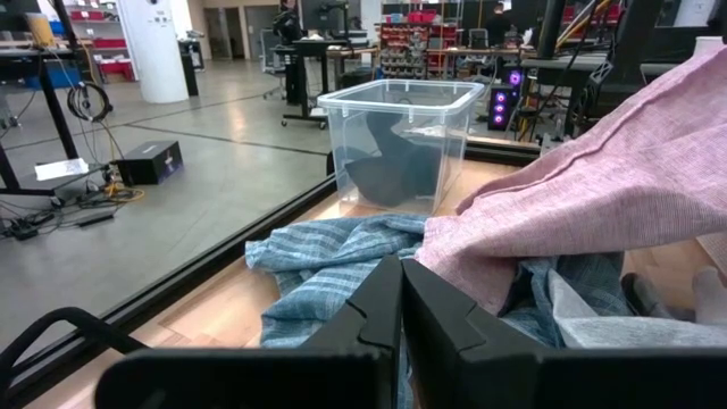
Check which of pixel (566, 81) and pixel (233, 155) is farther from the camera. Pixel (233, 155).
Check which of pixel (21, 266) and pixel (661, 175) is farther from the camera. Pixel (21, 266).
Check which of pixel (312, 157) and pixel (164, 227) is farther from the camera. Pixel (312, 157).
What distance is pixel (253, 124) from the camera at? 4.56 metres.
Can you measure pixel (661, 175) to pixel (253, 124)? 4.72 metres.
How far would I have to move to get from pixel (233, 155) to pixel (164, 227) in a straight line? 1.41 metres.
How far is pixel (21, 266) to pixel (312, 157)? 2.15 metres.
